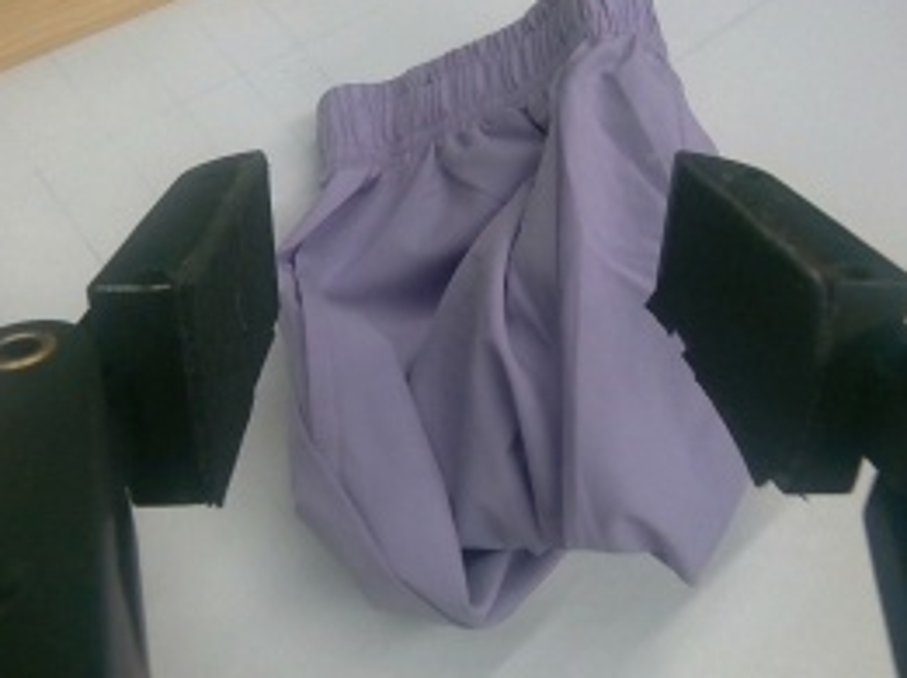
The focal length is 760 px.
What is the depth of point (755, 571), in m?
0.256
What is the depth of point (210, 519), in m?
0.234
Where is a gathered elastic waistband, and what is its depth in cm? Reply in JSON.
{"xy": [383, 119], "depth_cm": 28.5}
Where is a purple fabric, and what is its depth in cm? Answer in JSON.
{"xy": [509, 436], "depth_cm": 19.5}
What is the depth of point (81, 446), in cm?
6.2
